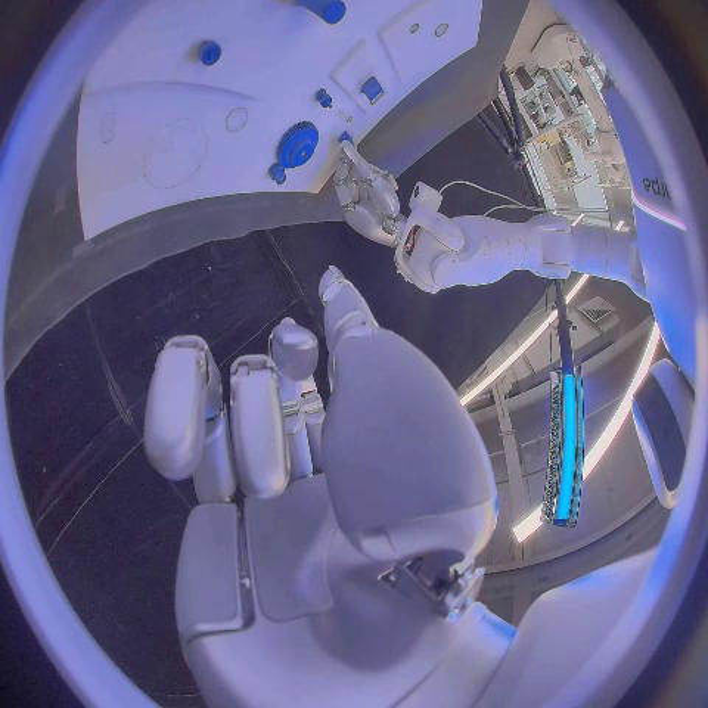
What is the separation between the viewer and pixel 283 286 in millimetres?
1047

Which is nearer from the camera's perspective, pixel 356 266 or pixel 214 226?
pixel 214 226

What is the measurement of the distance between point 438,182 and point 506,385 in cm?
330.8

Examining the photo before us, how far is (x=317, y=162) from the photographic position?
0.295 metres

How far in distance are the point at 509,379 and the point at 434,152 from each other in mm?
3439

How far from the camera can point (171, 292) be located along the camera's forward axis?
2.023 ft

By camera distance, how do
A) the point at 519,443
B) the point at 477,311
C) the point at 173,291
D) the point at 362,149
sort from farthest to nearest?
the point at 519,443
the point at 477,311
the point at 173,291
the point at 362,149

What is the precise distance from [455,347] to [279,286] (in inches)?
44.62

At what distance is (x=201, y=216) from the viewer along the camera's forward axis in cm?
21.7

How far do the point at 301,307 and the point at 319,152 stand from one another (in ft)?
2.901

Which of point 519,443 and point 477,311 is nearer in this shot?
point 477,311

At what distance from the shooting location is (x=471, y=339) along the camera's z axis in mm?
1186

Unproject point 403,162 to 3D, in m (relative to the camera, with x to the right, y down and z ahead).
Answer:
(0.187, -0.507, 0.528)

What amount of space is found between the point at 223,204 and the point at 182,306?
0.653 m

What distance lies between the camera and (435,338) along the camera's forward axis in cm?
119.4

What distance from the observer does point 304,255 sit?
3.342ft

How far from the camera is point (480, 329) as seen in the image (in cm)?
115.3

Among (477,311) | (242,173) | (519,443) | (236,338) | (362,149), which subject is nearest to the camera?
(242,173)

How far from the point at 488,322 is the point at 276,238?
138.3 centimetres

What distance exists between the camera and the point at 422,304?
111.0 centimetres

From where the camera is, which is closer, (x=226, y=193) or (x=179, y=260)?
(x=226, y=193)

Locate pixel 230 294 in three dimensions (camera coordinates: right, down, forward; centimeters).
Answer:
(-54.6, -22.6, 83.0)

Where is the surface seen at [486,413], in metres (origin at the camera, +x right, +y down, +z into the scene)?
(2.185, 0.752, 2.629)
